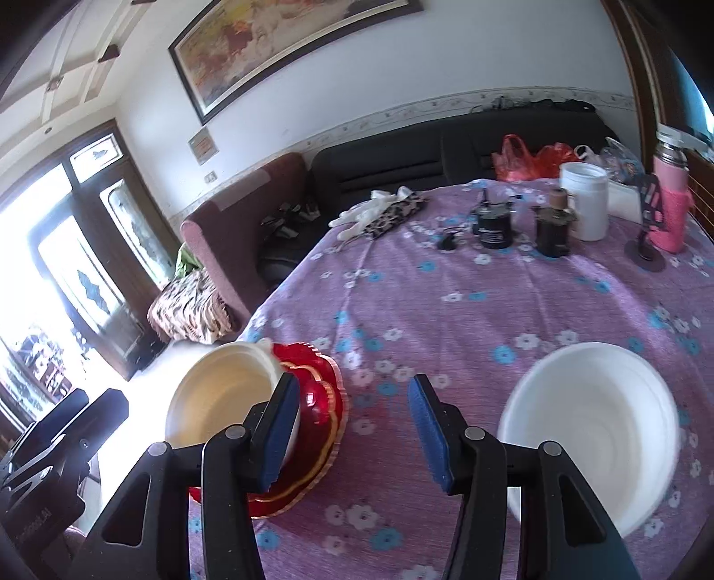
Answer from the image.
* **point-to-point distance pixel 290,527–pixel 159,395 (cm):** 217
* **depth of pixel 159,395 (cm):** 169
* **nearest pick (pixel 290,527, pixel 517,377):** pixel 290,527
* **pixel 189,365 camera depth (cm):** 185
